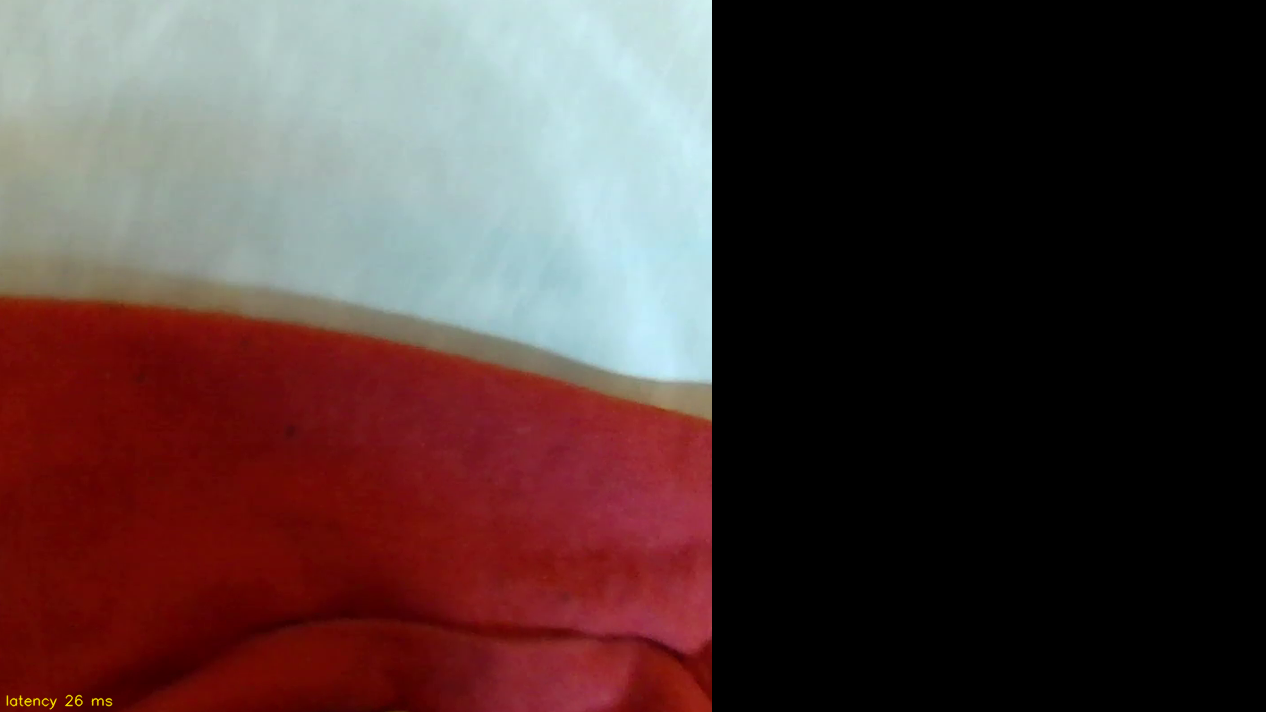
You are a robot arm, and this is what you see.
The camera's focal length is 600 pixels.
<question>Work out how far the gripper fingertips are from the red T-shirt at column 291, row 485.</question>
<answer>3.7 cm</answer>
